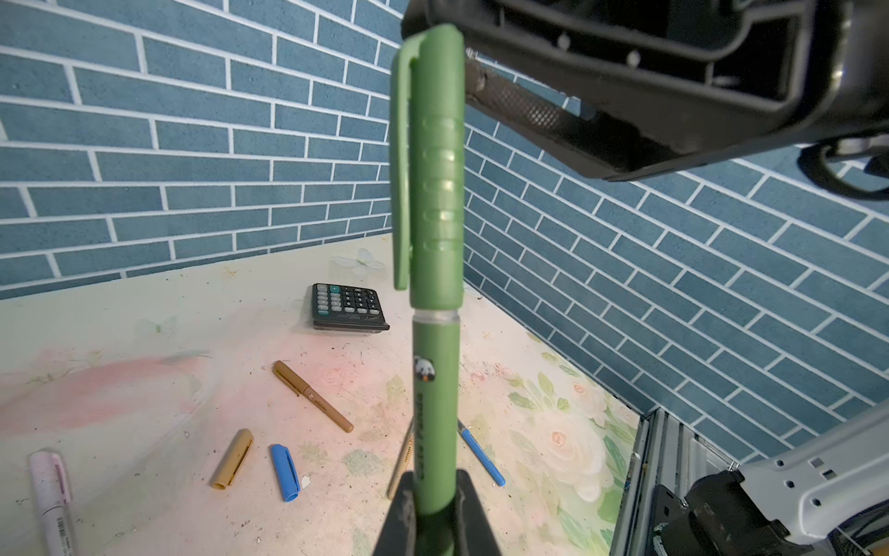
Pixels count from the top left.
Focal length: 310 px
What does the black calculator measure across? Approximately 11.6 cm.
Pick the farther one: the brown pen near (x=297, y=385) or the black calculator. The black calculator.
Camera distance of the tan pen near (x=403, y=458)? Approximately 39.3 cm.
